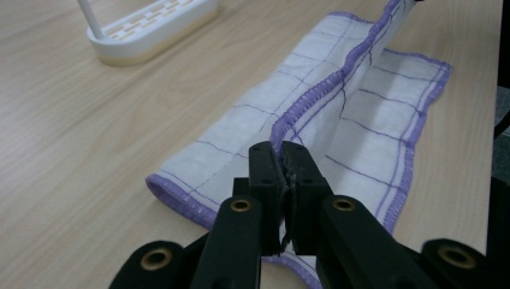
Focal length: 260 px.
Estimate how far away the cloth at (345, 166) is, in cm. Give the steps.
Actual span ≈ 15.4 cm
Endpoints: (268, 80), (395, 221)
Span in the image = √((395 − 268)² + (221 − 80)²) = 190 px
Depth = focal length × actual span / span in the image = 260 × 15.4 / 190 = 21.1 cm
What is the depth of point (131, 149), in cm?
19.6
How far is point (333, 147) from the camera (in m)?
0.20
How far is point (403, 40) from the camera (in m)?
0.30
